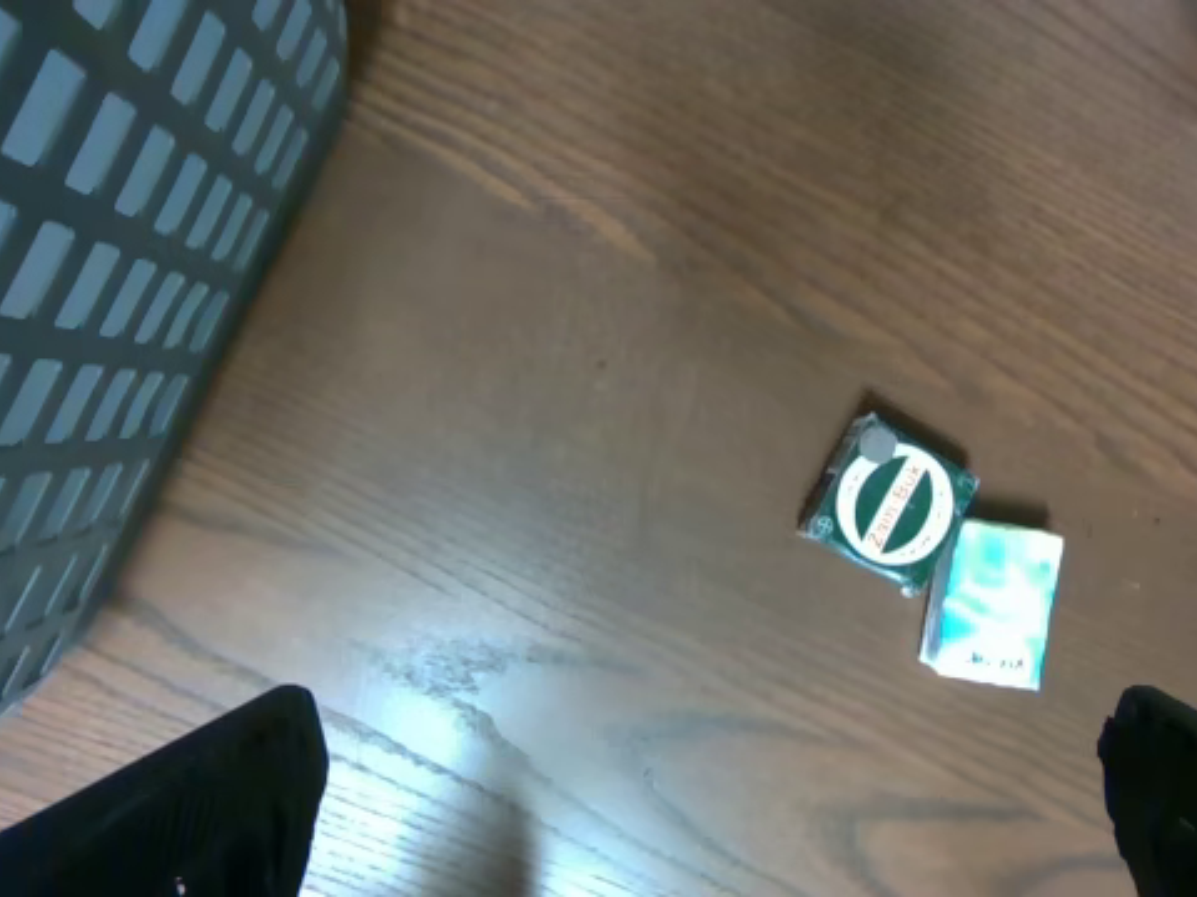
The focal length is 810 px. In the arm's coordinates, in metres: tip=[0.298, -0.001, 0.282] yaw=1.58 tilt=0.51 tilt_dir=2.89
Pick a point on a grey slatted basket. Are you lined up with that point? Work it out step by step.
Grey slatted basket: pixel (120, 123)
Where the gripper would land: (616, 542)
Error right in the picture ≈ -0.136 m
Error up in the picture ≈ 0.122 m
Picture right, in the arm's axes = (cos(yaw), sin(yaw)) = (cos(1.58), sin(1.58)) = (-0.009, 1.000)
Picture up, in the arm's axes = (-sin(yaw), cos(yaw)) = (-1.000, -0.009)
Move = error right × picture right + error up × picture up = -0.136 × (-0.009, 1.000) + 0.122 × (-1.000, -0.009) = (-0.121, -0.137) m
Goal = tip + move = (0.298, -0.001) + (-0.121, -0.137) = (0.177, -0.138) m
Distance to move = √((-0.121)² + (-0.137)²) = 0.183 m
Lined up (within 0.02 m)? 0.183 ≥ 0.02, so no
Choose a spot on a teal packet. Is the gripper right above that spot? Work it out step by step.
Teal packet: pixel (986, 631)
Where the gripper would land: (616, 542)
Error right in the picture ≈ 0.171 m
Error up in the picture ≈ -0.040 m
Picture right, in the arm's axes = (cos(yaw), sin(yaw)) = (cos(1.58), sin(1.58)) = (-0.009, 1.000)
Picture up, in the arm's axes = (-sin(yaw), cos(yaw)) = (-1.000, -0.009)
Move = error right × picture right + error up × picture up = 0.171 × (-0.009, 1.000) + (-0.040) × (-1.000, -0.009) = (0.038, 0.171) m
Goal = tip + move = (0.298, -0.001) + (0.038, 0.171) = (0.336, 0.170) m
Distance to move = √(0.038² + 0.171²) = 0.175 m
Lined up (within 0.02 m)? 0.175 ≥ 0.02, so no
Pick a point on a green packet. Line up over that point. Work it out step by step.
Green packet: pixel (891, 497)
Where the gripper would land: (616, 542)
Error right in the picture ≈ 0.126 m
Error up in the picture ≈ 0.023 m
Picture right, in the arm's axes = (cos(yaw), sin(yaw)) = (cos(1.58), sin(1.58)) = (-0.009, 1.000)
Picture up, in the arm's axes = (-sin(yaw), cos(yaw)) = (-1.000, -0.009)
Move = error right × picture right + error up × picture up = 0.126 × (-0.009, 1.000) + 0.023 × (-1.000, -0.009) = (-0.024, 0.126) m
Goal = tip + move = (0.298, -0.001) + (-0.024, 0.126) = (0.274, 0.125) m
Distance to move = √((-0.024)² + 0.126²) = 0.128 m
Lined up before moving (within 0.02 m)? 0.128 ≥ 0.02, so no
